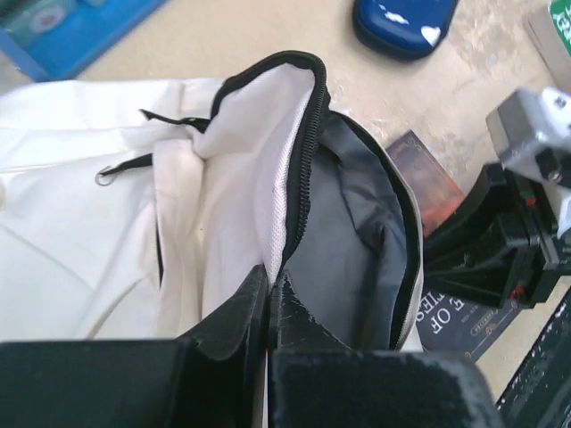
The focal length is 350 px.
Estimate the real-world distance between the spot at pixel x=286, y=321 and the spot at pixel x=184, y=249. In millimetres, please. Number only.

202

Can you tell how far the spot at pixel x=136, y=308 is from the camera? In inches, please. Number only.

10.5

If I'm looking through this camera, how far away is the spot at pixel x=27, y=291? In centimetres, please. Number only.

28.0

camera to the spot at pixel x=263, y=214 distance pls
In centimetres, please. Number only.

12.9

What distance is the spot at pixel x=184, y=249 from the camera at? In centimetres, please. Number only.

27.2

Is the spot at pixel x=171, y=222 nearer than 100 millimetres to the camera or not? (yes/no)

no

